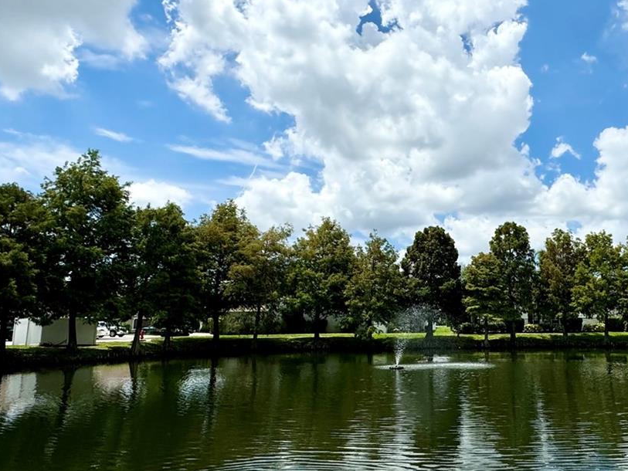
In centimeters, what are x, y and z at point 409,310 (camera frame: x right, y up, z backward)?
(1058, -810, -6230)

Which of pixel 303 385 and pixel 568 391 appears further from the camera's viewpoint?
pixel 303 385

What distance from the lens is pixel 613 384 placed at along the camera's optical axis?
87.8 ft

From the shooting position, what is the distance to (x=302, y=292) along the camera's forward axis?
183 ft

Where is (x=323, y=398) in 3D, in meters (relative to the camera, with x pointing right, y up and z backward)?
(0.59, -6.96, -25.54)

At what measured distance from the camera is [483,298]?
183ft

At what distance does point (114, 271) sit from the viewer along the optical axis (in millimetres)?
45735

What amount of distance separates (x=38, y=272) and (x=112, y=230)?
7811 millimetres

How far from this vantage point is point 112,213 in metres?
46.2

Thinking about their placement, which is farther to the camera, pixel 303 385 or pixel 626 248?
pixel 626 248

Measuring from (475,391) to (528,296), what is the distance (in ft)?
109

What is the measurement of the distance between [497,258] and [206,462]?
47.0 meters

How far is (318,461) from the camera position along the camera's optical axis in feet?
48.2

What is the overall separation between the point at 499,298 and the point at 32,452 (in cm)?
4636

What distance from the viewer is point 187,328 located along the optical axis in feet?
197

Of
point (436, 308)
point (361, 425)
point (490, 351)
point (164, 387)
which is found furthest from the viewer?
point (436, 308)

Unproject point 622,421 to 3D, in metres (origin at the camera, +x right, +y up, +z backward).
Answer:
(10.08, -6.09, -17.88)

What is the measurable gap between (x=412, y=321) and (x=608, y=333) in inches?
799

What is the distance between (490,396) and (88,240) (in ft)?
106

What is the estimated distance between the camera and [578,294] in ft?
175

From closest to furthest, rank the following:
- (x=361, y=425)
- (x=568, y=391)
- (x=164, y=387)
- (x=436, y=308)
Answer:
1. (x=361, y=425)
2. (x=568, y=391)
3. (x=164, y=387)
4. (x=436, y=308)

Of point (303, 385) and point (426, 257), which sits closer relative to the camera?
point (303, 385)

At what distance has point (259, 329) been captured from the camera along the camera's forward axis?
59.9 meters
